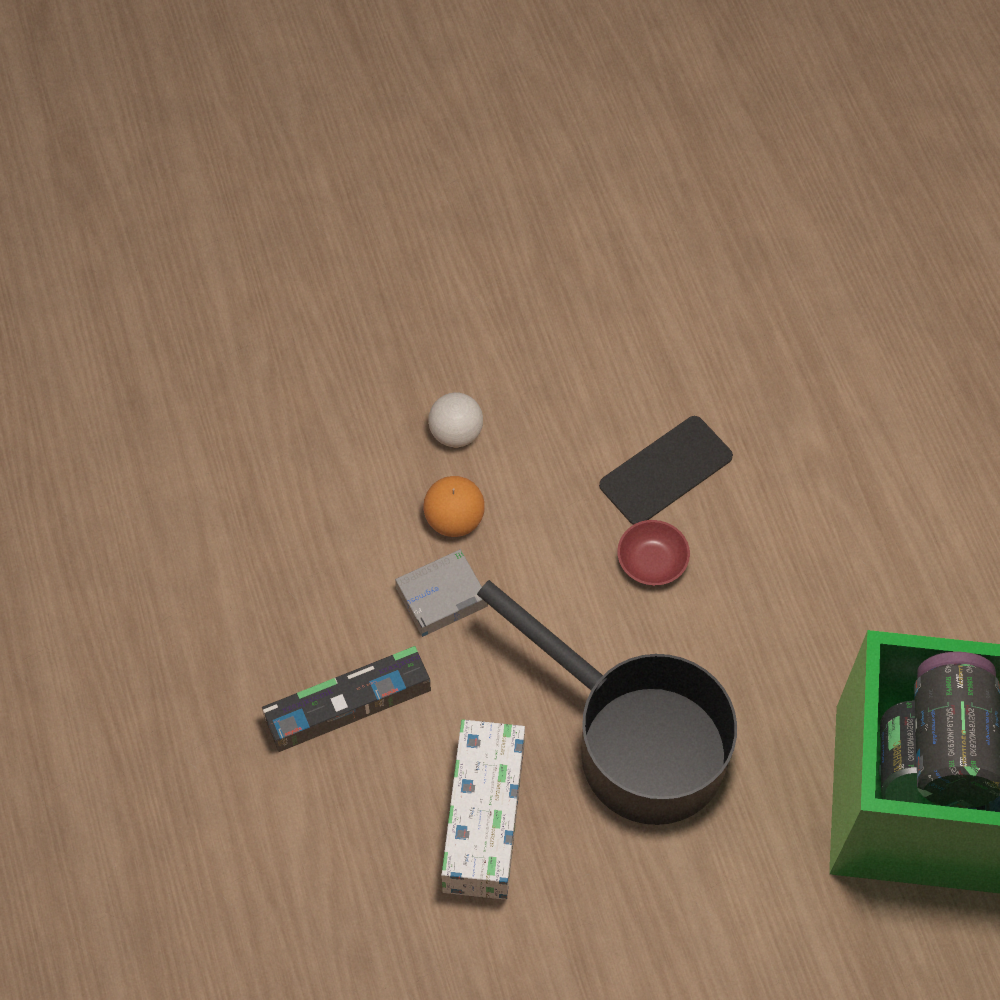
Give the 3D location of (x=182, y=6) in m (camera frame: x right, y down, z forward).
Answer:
(-0.437, -0.680, 2.854)

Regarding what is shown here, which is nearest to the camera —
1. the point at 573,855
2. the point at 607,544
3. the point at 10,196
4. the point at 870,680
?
the point at 870,680

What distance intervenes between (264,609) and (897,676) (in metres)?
0.736

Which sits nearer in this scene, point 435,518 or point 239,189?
point 435,518

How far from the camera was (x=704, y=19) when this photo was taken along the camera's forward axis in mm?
2847

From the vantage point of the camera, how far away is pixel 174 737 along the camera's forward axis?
2.366 m

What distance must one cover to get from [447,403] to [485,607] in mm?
253

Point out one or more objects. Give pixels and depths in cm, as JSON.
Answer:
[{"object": "ball", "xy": [455, 419], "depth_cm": 248.6}, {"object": "bowl", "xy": [653, 552], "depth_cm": 247.1}]

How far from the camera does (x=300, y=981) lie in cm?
223.9

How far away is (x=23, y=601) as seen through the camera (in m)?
2.443

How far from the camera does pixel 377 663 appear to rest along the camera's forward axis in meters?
2.367

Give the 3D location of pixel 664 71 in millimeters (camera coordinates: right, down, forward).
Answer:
(223, -580, 2806)

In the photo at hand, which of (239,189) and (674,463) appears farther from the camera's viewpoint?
(239,189)

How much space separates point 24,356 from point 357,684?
24.84 inches

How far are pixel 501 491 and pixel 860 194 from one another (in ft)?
2.111

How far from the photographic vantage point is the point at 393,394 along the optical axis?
257.4 cm

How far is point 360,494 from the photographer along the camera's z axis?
2.510 m

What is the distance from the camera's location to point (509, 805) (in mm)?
2261
